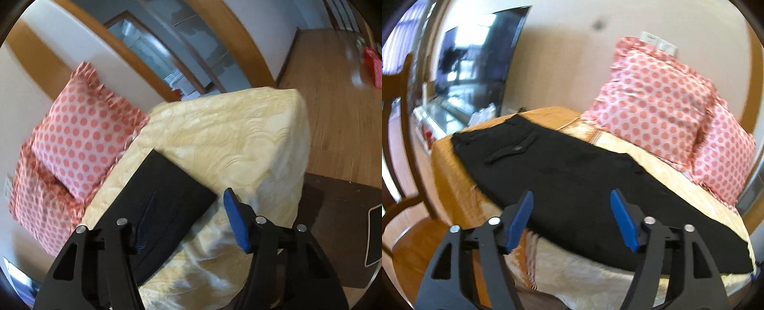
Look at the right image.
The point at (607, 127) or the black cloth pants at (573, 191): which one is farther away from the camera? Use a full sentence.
Of the point at (607, 127) and the black cloth pants at (573, 191), the more remote from the camera is the point at (607, 127).

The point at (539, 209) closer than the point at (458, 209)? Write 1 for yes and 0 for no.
1

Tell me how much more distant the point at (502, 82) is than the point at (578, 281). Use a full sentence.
The point at (502, 82) is farther from the camera than the point at (578, 281) by 467 mm.

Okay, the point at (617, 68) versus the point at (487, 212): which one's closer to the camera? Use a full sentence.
From the camera's viewpoint, the closer of the point at (617, 68) and the point at (487, 212) is the point at (487, 212).

